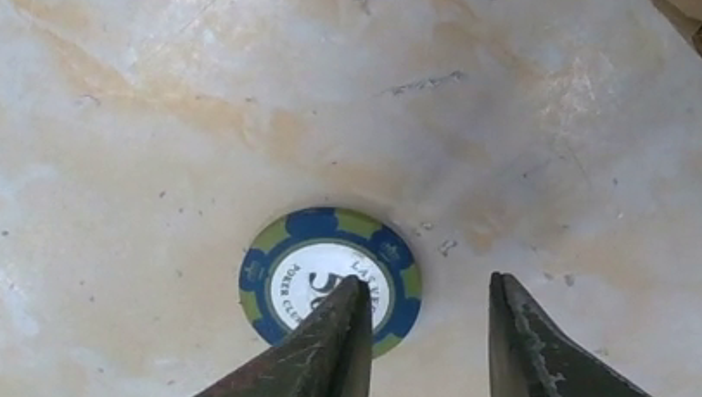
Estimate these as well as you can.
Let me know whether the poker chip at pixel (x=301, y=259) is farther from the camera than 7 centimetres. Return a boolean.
True

